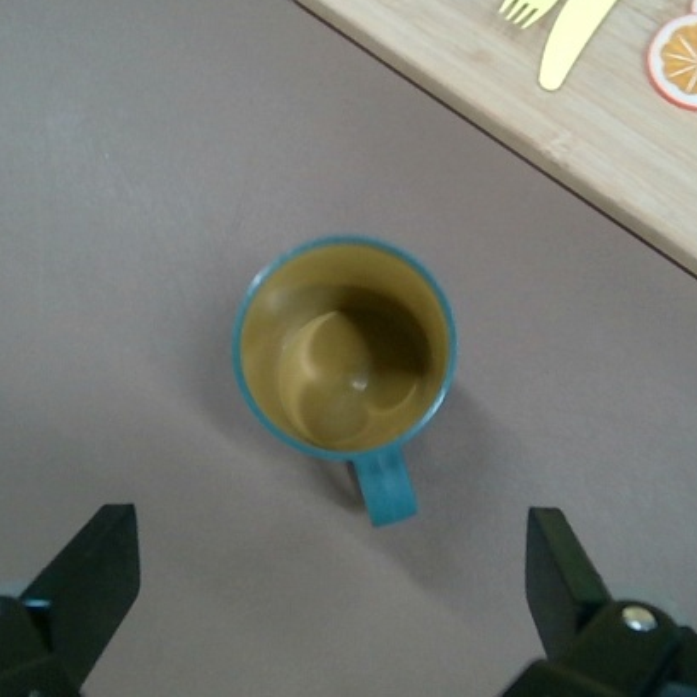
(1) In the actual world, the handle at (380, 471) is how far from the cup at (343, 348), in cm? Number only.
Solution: 10.4
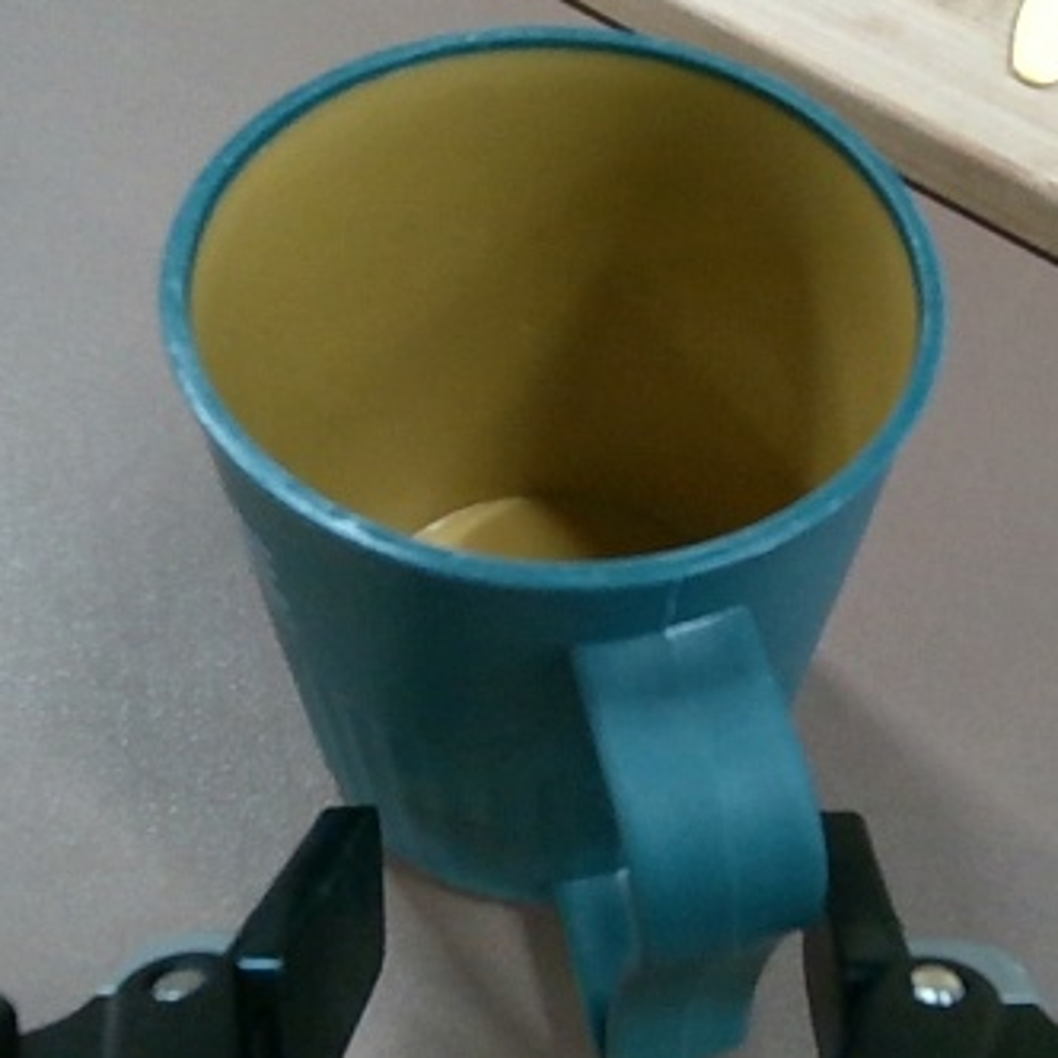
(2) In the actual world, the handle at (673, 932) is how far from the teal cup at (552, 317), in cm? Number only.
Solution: 10.3
